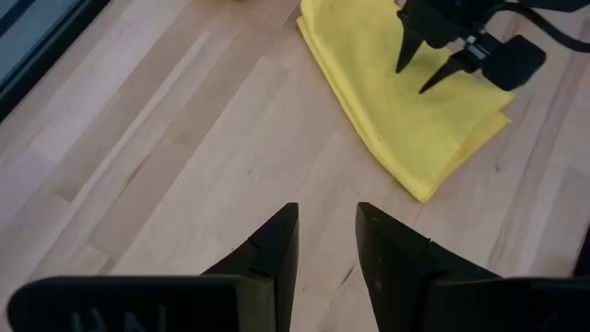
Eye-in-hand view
Tell me the sideways offset of the yellow cloth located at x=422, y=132 relative to the end effector. Roughly is fine. -> Right: 15 cm
How far does the TCP still need to travel forward to reach the level of the yellow cloth? Roughly is fine. -> 28 cm
